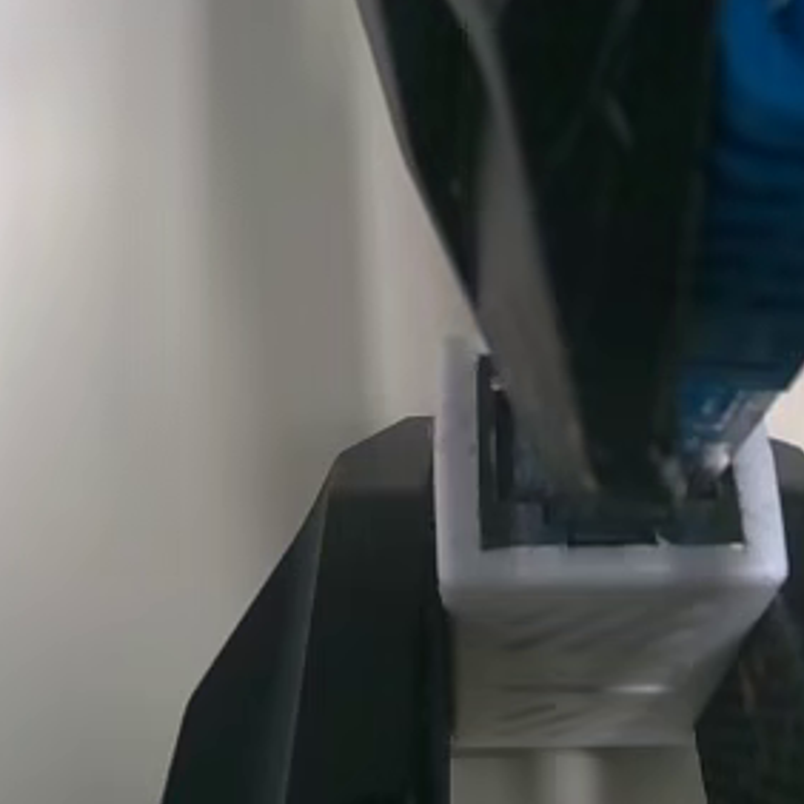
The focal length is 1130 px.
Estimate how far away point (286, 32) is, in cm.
13.3
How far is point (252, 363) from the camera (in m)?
0.113
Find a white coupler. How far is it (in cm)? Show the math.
Pixel: (608, 622)
Endpoints: (437, 547), (785, 547)
Apparent size = 785 - 437 = 348 px
True size ≈ 2.1 cm
Distance from the camera = focal length × true size / apparent size = 1130 × 2.1 / 348 = 6.8 cm
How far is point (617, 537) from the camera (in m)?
0.068
